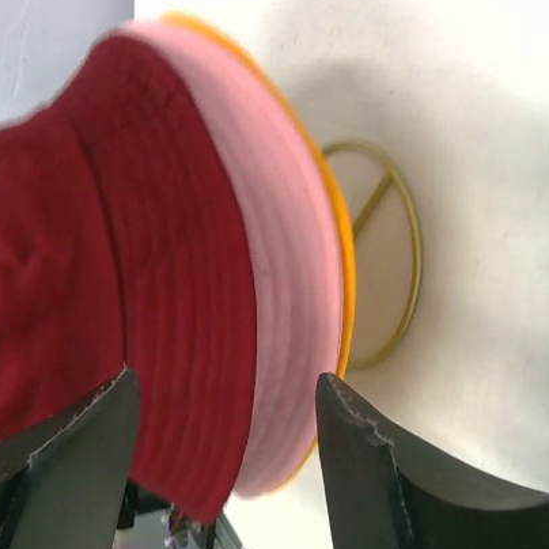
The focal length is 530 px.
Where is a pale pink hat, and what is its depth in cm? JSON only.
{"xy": [277, 181], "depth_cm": 20.9}
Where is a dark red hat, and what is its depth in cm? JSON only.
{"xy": [60, 248], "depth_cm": 19.5}
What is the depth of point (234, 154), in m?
0.210
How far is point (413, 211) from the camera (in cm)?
27.9
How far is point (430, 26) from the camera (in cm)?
25.9
